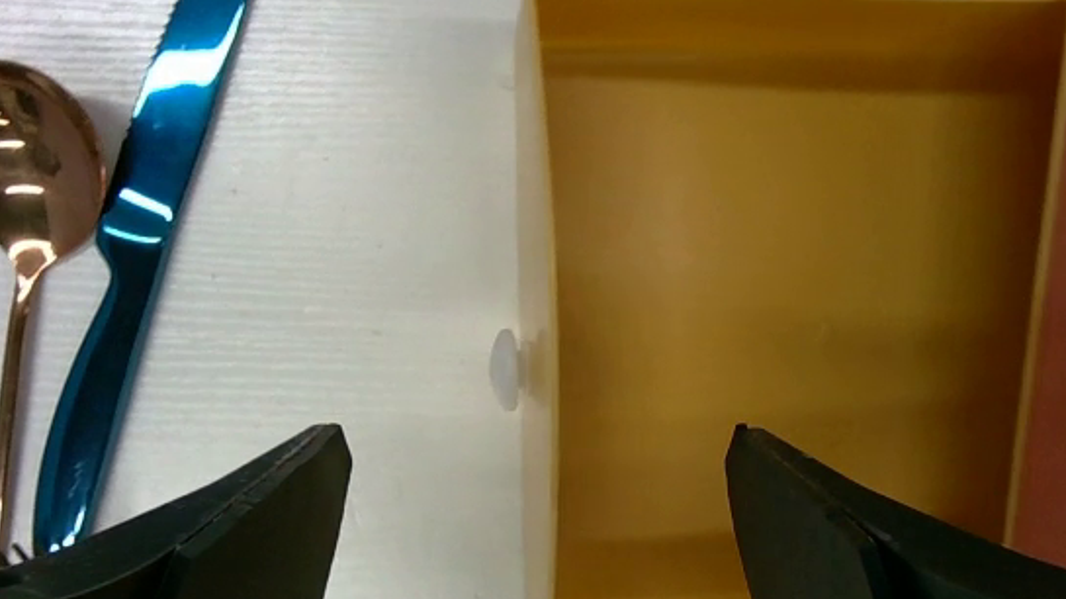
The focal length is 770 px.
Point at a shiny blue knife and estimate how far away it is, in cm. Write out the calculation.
Pixel: (184, 79)
Edges: (111, 195), (176, 214)
Apparent size = sqrt((176 - 111)**2 + (214 - 195)**2) = 68 px
Actual size ~ 1.8 cm
Distance from the camera = focal length * actual size / apparent size = 770 * 1.8 / 68 = 20.4 cm
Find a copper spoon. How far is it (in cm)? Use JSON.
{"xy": [20, 138], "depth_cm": 18.9}
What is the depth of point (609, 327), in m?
0.24
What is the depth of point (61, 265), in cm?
21.7
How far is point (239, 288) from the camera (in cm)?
22.5
